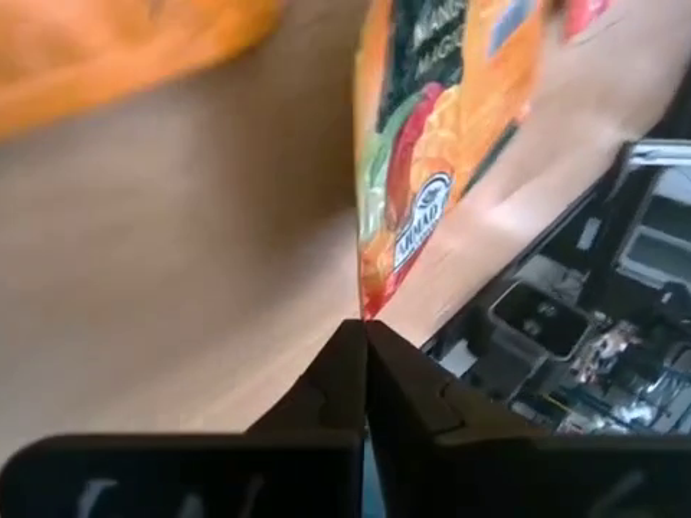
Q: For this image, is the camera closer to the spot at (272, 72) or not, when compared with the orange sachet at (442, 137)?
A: Yes.
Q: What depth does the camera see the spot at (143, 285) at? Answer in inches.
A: 2.9 in.
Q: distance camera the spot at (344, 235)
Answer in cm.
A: 11.5 cm.
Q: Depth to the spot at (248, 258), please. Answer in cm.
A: 9.1 cm.
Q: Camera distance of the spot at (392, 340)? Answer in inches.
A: 3.7 in.
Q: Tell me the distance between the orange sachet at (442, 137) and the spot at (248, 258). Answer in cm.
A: 6.0 cm.
